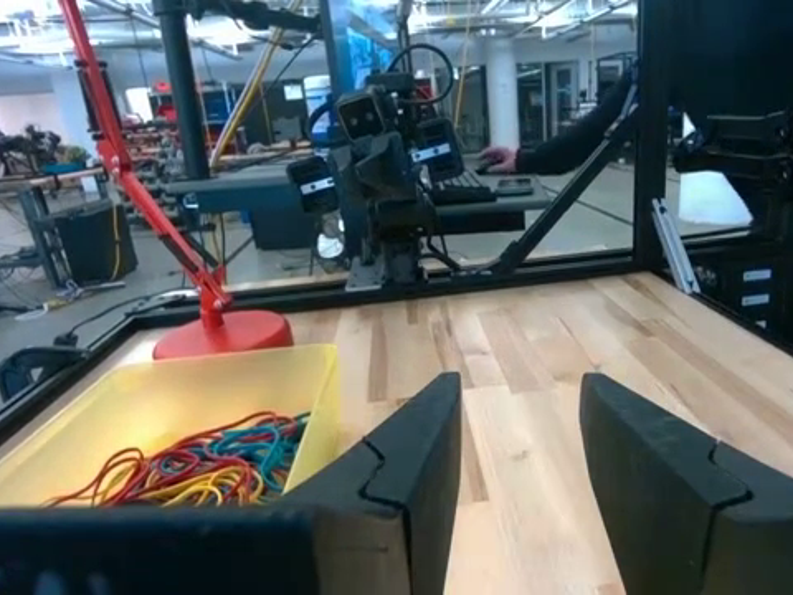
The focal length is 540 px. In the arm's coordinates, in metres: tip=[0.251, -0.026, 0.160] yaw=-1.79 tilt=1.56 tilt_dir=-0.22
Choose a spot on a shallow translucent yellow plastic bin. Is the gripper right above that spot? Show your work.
Shallow translucent yellow plastic bin: at (156, 402)
Spot straight below the gripper: below the image
Offset right in the image ≈ -0.250 m
Offset up in the image ≈ 0.239 m
Image right, in the arm's axes = (cos(yaw), sin(yaw)) = (cos(-1.79), sin(-1.79)) = (-0.217, -0.976)
Image up, in the arm's axes = (-sin(yaw), cos(yaw)) = (0.976, -0.217)
Move = offset right × image right + offset up × image up = -0.250 × (-0.217, -0.976) + 0.239 × (0.976, -0.217) = (0.288, 0.192) m
Goal = tip + move = (0.251, -0.026) + (0.288, 0.192) = (0.539, 0.166) m
Length of the move = √(0.288² + 0.192²) = 0.346 m
Lined up (within 0.02 m)? 0.346 ≥ 0.02, so no
